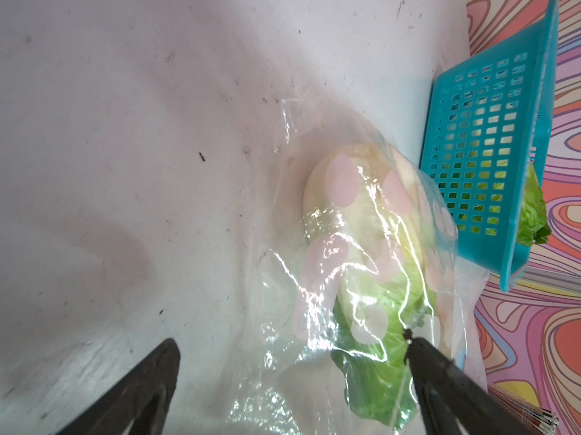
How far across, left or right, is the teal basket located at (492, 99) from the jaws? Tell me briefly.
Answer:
Probably 20.4 centimeters to the right.
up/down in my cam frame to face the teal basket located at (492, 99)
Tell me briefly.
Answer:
It's up.
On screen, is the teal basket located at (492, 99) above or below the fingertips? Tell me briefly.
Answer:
In the 2D image, the teal basket located at (492, 99) is above the fingertips.
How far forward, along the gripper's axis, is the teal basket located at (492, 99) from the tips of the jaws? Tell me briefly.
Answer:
21.1 centimeters in the pointing direction.
